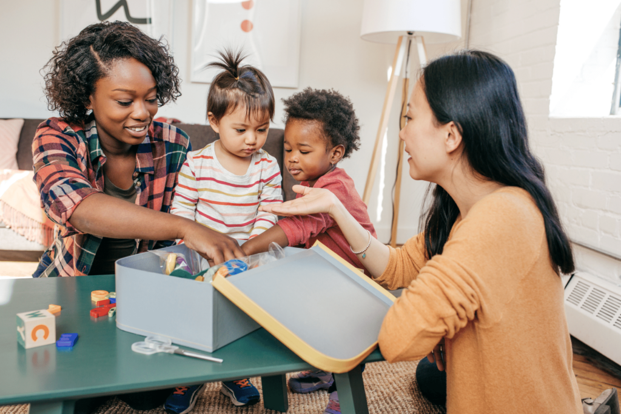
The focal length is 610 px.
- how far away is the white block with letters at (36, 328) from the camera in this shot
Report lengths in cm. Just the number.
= 96
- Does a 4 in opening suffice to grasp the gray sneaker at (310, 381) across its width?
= Yep
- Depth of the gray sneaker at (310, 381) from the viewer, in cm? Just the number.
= 160
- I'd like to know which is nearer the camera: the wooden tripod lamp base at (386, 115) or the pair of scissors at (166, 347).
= pair of scissors
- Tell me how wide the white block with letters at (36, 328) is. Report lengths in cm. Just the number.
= 6
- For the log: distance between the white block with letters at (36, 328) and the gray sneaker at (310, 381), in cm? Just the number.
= 82
